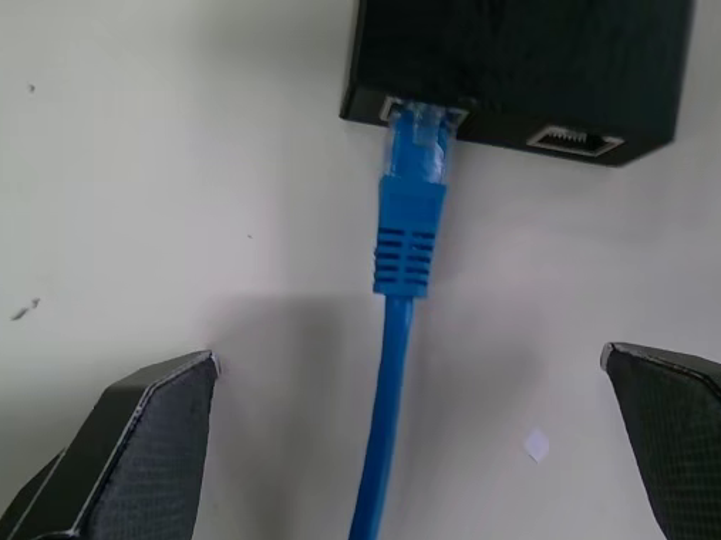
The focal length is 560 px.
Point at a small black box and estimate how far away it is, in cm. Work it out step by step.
Pixel: (570, 78)
Edges: (349, 83), (681, 83)
Size in the image = 681 - 349 = 332 px
True size: about 5.6 cm
Depth = focal length * true size / size in the image = 560 * 5.6 / 332 = 9.4 cm
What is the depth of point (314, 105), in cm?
10.4
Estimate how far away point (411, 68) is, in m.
0.087
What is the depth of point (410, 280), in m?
0.098
